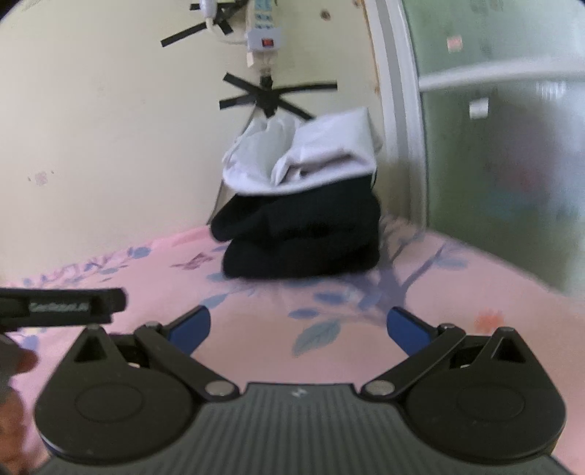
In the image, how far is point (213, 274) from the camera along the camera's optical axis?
1.116ft

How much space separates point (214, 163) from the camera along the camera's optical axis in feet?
1.554

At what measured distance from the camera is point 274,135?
362mm

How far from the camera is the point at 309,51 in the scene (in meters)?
0.451

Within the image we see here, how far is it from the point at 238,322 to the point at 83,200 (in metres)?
0.446

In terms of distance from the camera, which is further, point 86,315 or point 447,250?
point 447,250

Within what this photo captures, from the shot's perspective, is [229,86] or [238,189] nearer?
[238,189]

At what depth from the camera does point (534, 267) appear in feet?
0.971

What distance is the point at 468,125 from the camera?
350mm

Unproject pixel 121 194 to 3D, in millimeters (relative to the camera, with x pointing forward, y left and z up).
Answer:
(437, 346, 94)

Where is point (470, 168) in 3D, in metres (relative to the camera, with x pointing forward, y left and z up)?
(0.379, -0.283, 0.124)

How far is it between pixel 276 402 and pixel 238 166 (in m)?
0.303

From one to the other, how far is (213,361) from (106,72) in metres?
0.542

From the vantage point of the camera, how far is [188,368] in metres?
0.062

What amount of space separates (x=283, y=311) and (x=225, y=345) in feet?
0.206

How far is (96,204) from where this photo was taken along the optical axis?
1.393ft

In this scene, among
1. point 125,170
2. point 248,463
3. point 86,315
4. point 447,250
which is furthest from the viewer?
point 125,170
